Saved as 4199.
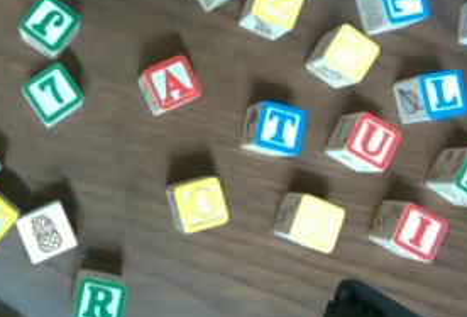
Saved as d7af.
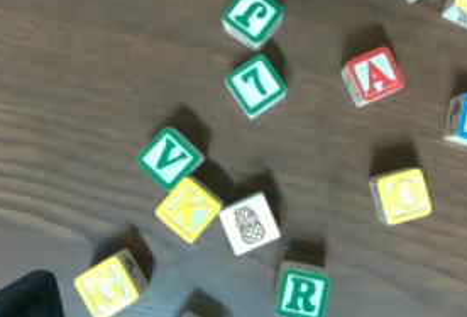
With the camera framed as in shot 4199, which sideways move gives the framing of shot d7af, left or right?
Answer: left
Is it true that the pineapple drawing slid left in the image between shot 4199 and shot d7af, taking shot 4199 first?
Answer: no
